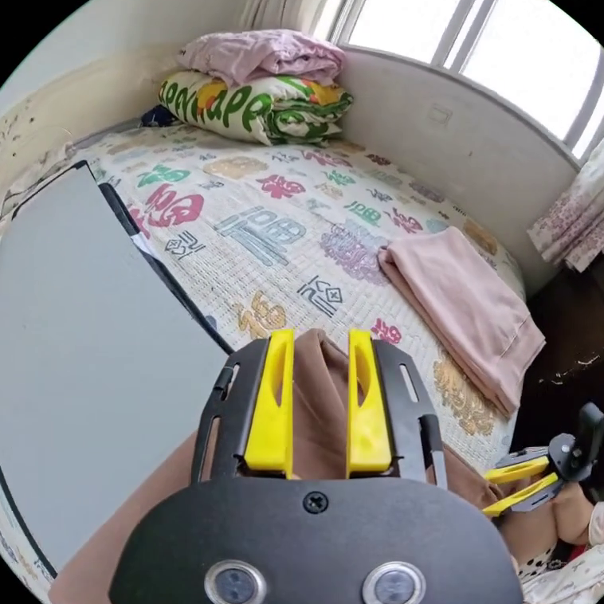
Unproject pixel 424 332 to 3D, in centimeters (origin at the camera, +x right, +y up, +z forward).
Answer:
(28.4, -6.7, 46.8)

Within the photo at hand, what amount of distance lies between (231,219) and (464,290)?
2.206 feet

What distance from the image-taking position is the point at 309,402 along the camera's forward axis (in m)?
0.302

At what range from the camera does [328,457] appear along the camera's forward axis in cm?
26.3

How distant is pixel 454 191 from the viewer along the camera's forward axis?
1.111m

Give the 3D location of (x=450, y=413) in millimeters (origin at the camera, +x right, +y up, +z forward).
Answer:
(305, -224, 360)

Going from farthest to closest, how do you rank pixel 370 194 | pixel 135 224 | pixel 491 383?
1. pixel 370 194
2. pixel 135 224
3. pixel 491 383

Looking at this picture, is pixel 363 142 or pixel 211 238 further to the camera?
pixel 363 142

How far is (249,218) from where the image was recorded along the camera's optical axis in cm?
60.1

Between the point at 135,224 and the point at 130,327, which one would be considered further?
the point at 135,224

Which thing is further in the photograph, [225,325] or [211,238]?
[211,238]

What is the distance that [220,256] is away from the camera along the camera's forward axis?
49.3cm

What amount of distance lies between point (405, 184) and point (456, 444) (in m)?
1.268

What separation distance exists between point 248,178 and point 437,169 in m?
1.144

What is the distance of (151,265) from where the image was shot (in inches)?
16.95

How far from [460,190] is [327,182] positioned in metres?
0.907

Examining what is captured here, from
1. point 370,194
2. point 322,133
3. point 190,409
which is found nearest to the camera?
point 190,409

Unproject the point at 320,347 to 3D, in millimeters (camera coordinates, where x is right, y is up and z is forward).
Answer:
(30, -73, 352)

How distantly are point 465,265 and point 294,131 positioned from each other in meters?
1.131

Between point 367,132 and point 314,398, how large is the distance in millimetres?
1679

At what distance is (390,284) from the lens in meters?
0.540

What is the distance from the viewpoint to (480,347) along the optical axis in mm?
436

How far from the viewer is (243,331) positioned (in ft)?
1.281
